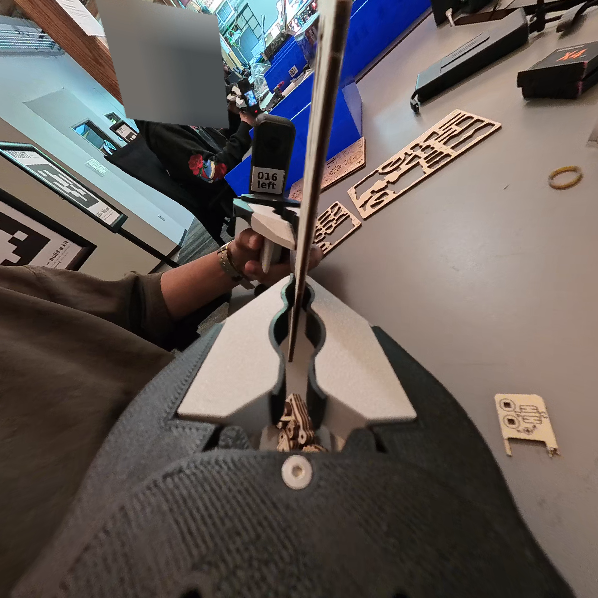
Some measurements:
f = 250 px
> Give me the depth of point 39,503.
approx. 20.4 centimeters
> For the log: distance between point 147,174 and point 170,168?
approx. 10.7 centimeters
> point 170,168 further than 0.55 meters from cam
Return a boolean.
true
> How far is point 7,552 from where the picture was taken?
approx. 18.0 centimeters
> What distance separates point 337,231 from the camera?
approx. 35.2 centimeters
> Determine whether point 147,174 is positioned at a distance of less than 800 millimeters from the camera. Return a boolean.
false
